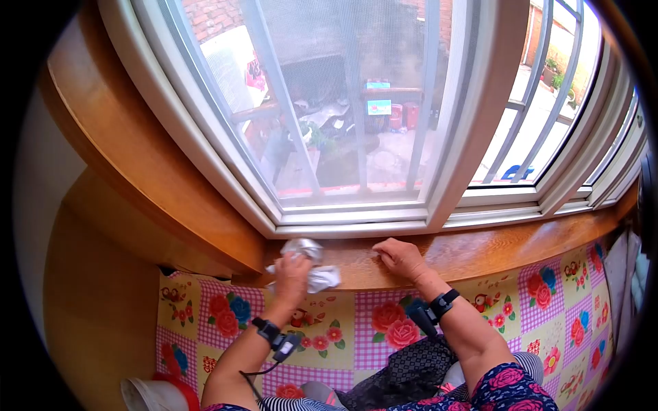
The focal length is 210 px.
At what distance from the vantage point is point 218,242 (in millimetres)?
358

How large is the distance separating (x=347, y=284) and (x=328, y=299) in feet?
0.62

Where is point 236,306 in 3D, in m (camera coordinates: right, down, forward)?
(-0.357, 0.369, 0.649)

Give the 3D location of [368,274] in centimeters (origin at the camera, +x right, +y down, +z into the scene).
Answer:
(8.3, 16.7, 48.7)

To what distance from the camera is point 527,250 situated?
416 millimetres

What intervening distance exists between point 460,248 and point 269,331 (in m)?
0.49

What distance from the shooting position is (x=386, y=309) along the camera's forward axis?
0.59 m

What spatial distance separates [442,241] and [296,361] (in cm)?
57.2

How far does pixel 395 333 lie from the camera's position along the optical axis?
1.782 feet

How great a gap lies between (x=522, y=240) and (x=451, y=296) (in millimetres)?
368

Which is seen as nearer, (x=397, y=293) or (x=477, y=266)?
(x=477, y=266)

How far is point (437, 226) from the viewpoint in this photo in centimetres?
45.1

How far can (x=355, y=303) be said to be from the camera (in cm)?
60.6

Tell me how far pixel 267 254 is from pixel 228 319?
0.35 m

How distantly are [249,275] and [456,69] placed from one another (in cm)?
63.9

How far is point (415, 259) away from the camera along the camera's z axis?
1.315ft

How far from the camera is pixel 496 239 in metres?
0.46

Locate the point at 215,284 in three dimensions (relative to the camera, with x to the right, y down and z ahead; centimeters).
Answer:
(-45.2, 30.3, 67.2)

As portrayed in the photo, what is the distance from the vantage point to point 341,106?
2521 millimetres
